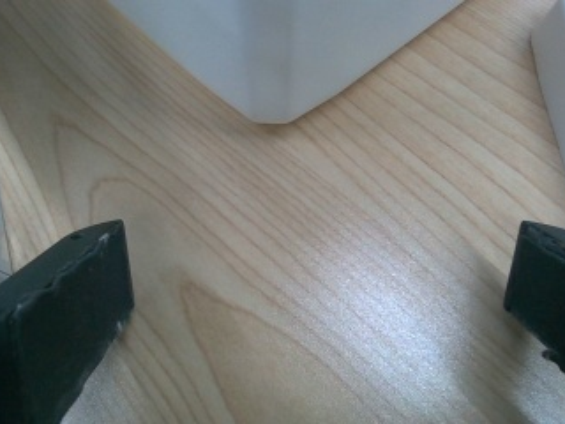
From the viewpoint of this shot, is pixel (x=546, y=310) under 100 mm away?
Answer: Yes
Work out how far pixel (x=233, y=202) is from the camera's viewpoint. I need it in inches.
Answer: It's roughly 4.4 in from the lens.
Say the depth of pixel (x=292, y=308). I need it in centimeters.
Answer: Somewhere near 9.7 cm.
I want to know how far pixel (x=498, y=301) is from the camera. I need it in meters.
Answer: Somewhere near 0.097 m.
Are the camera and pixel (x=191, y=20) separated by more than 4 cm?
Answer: Yes
